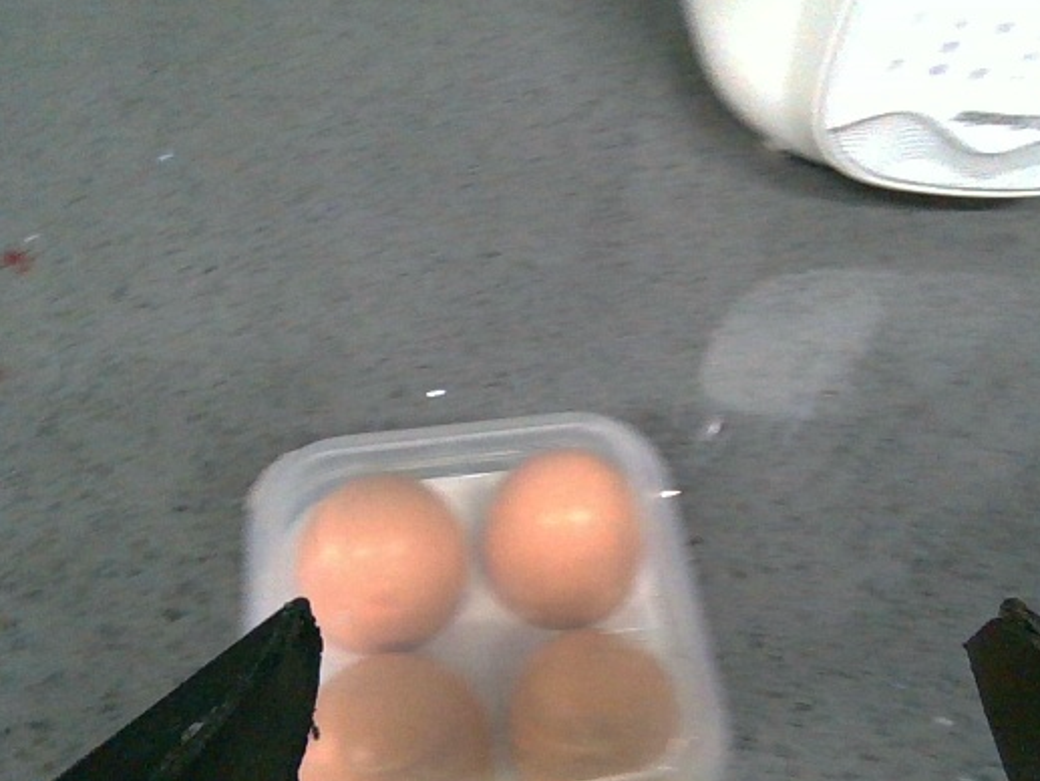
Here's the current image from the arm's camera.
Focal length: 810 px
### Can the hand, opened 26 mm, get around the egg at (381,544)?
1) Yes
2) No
2)

